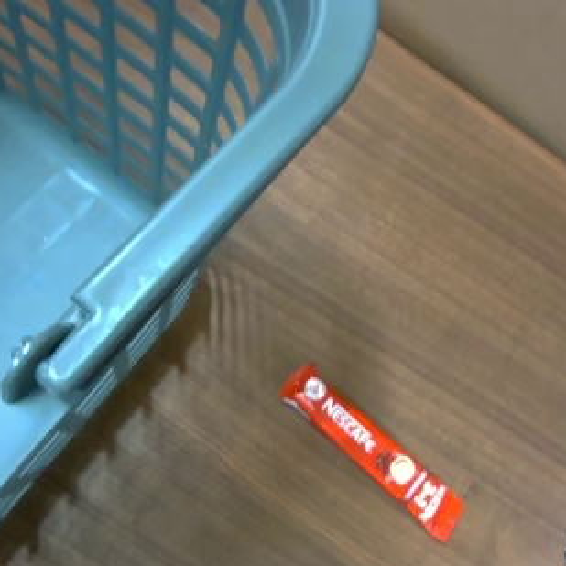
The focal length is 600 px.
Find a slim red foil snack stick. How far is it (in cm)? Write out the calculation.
Position in the image: (341, 422)
Edges: (292, 376), (455, 525)
Span in pixels = sqrt((455 - 292)**2 + (525 - 376)**2) = 221 px
Physical span ~ 15.7 cm
Depth = focal length * physical span / span in pixels = 600 * 15.7 / 221 = 42.6 cm
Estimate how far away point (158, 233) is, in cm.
13.9
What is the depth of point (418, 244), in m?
0.48
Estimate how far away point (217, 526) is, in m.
0.40
